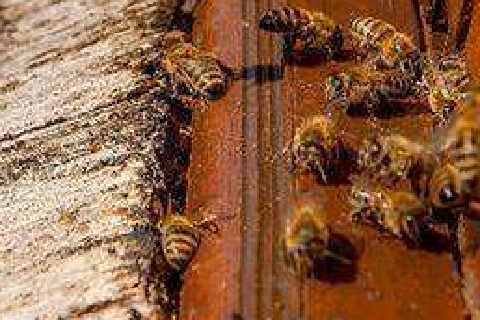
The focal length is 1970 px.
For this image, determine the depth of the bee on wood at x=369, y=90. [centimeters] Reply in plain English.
Approximately 29.0cm.
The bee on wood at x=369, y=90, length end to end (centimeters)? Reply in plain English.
1.3cm.
